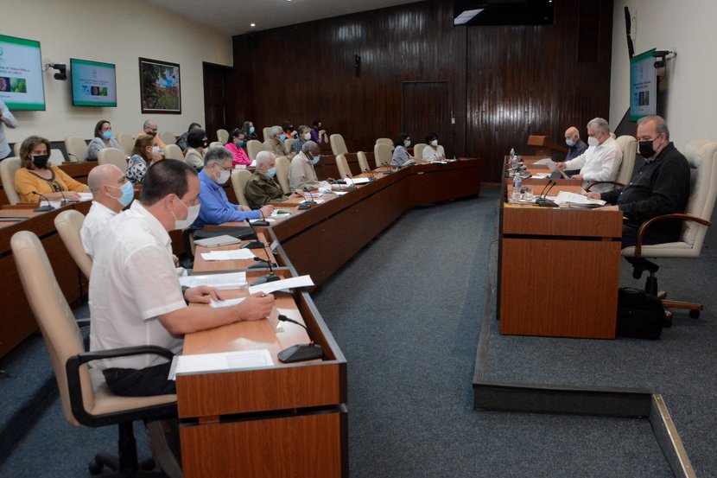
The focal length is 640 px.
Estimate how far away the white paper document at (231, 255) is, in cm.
312.3
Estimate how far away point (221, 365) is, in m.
1.76
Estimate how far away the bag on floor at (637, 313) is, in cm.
350.4
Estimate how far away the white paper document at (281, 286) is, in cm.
239.5
